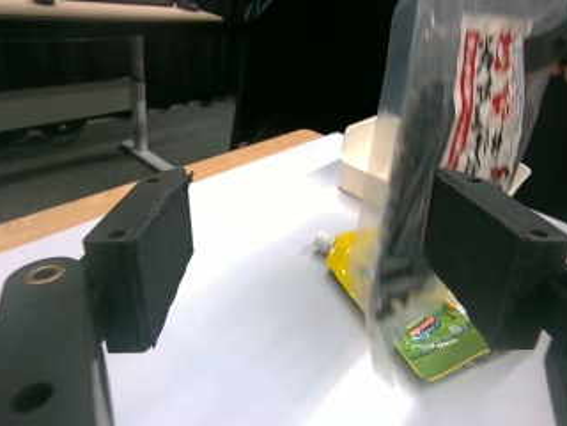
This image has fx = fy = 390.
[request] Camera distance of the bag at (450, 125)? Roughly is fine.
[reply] The depth is 7 inches.
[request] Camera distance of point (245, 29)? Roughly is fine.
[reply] The depth is 59 inches.
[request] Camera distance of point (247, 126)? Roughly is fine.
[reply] The depth is 68 inches.
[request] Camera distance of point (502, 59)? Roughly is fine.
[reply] The depth is 8 inches.
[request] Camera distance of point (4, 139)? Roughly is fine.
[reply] The depth is 74 inches.
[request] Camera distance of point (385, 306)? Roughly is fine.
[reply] The depth is 8 inches.
